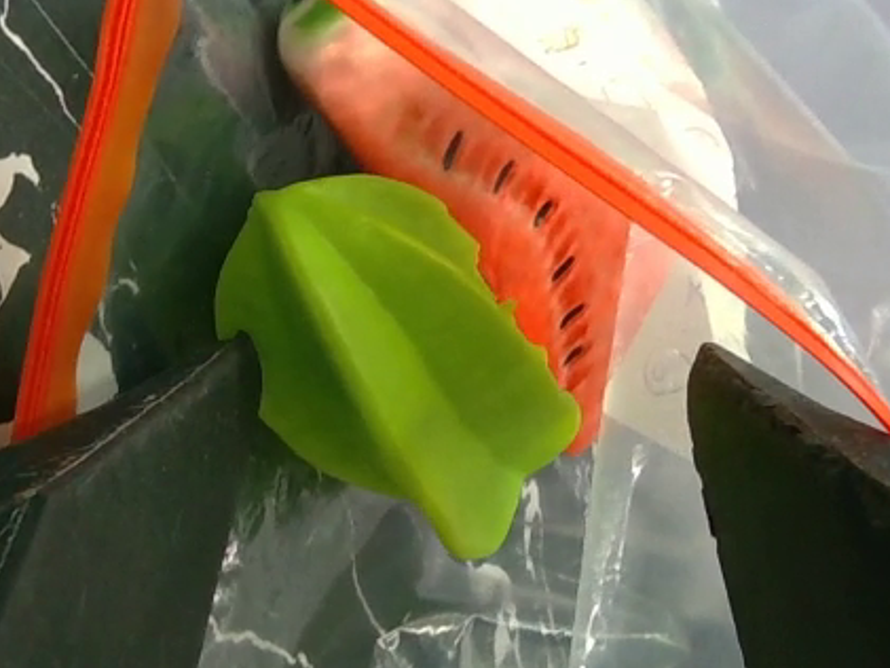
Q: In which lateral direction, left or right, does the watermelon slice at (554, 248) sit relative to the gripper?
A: right
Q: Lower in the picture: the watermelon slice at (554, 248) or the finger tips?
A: the finger tips
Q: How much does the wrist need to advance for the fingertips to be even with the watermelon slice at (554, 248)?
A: 1.3 cm
